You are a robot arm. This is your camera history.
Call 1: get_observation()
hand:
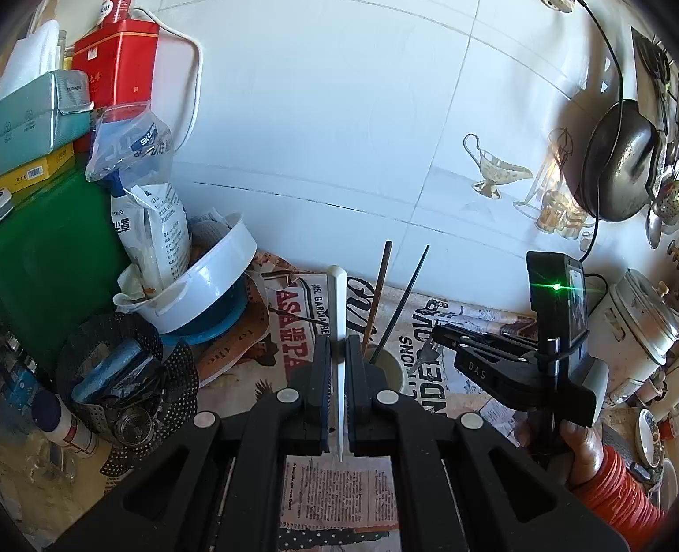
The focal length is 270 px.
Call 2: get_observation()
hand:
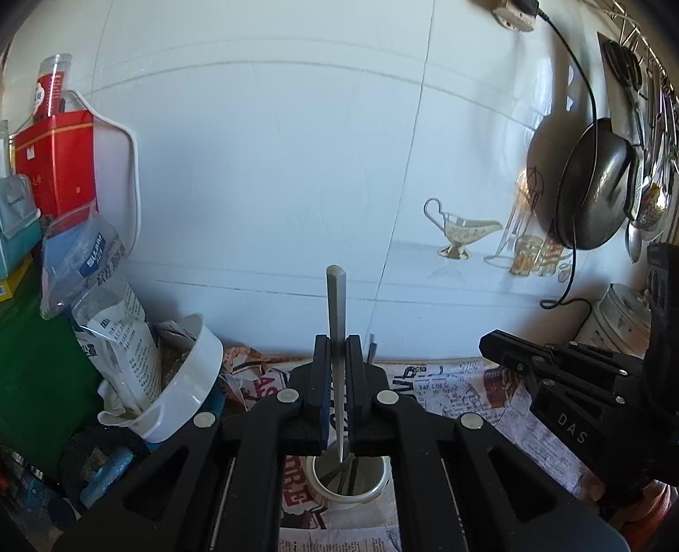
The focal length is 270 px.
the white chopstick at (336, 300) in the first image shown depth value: 112 mm
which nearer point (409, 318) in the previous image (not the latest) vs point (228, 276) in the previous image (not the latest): point (228, 276) in the previous image (not the latest)
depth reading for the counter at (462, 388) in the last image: 467 mm
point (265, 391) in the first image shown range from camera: 323 mm
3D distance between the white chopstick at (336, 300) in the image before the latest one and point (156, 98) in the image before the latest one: 415 mm
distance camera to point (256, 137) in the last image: 262 mm
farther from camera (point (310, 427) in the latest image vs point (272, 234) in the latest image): point (272, 234) in the latest image
